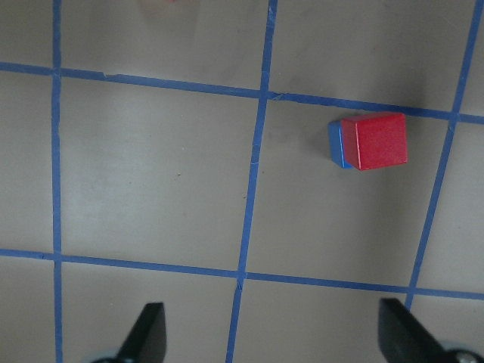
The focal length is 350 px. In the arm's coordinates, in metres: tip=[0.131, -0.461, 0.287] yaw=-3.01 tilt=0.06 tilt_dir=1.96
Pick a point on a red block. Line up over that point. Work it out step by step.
Red block: pixel (373, 136)
Spot straight below the gripper: (249, 188)
Gap right in the picture ≈ 0.118 m
Gap up in the picture ≈ 0.067 m
Picture right, in the arm's axes = (cos(yaw), sin(yaw)) = (cos(-3.01), sin(-3.01)) = (-0.991, -0.131)
Picture up, in the arm's axes = (-sin(yaw), cos(yaw)) = (0.131, -0.991)
Move = gap right × picture right + gap up × picture up = 0.118 × (-0.991, -0.131) + 0.067 × (0.131, -0.991) = (-0.108, -0.082) m
New position = tip + move = (0.131, -0.461) + (-0.108, -0.082) = (0.023, -0.543) m
Distance to move = √((-0.108)² + (-0.082)²) = 0.136 m
Lined up before moving (within 0.02 m)? 0.136 ≥ 0.02, so no
